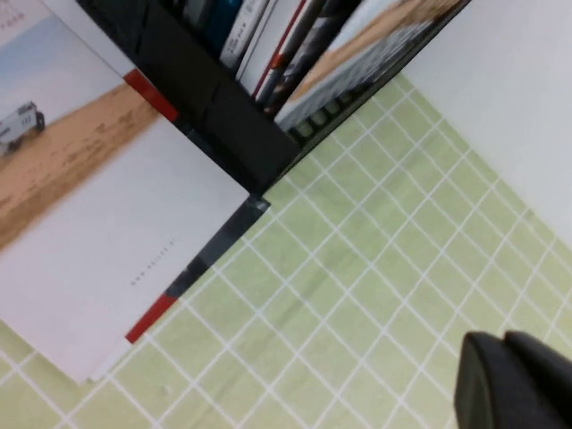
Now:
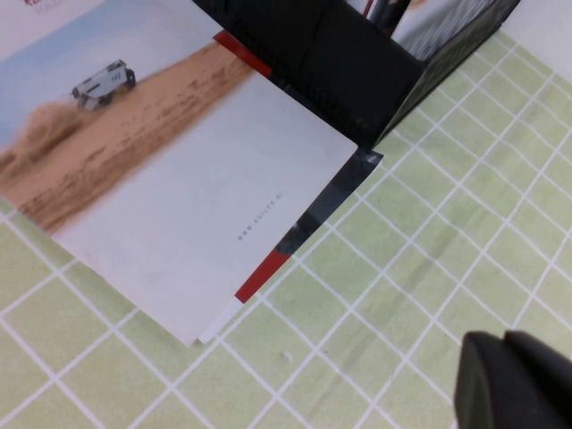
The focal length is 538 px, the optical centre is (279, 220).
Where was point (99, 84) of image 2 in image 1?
[9, 128]
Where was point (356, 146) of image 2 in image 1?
[247, 193]
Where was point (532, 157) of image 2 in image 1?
[404, 203]
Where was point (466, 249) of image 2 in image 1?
[334, 290]
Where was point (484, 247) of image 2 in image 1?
[349, 288]
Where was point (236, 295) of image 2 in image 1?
[126, 336]
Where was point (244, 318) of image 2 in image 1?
[132, 357]
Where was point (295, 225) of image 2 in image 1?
[185, 269]
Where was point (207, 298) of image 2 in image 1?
[99, 340]
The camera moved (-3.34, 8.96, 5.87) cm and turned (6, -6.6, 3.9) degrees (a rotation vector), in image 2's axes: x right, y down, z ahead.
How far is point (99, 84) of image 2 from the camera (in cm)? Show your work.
Match in image 1: (9, 128)
Lens distortion: small
With the camera's turn undone = (9, 128) rotated by (-6, 6.6, -3.9) degrees = (82, 204)
Parallax in y = 204 - 84 = 120 px
Pixels from centre = 204 - 220 = -16 px
Depth = (focal length * move down - pixels from centre * move ahead) / parallax = (538 * 8.96 - (-16) * 5.87) / 120 = (4820.48 - (-93.92)) / 120 = 4914.4 / 120 = 41.0 cm
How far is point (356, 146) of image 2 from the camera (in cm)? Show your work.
Match in image 1: (247, 193)
Lens distortion: small
With the camera's turn undone = (247, 193) rotated by (-6, 6.6, -3.9) degrees = (309, 250)
Parallax in y = 250 - 146 = 104 px
Pixels from centre = 250 - 220 = 30 px
Depth = (focal length * move down - pixels from centre * move ahead) / parallax = (538 * 8.96 - 30 * 5.87) / 104 = (4820.48 - 176.1) / 104 = 4644.38 / 104 = 44.7 cm
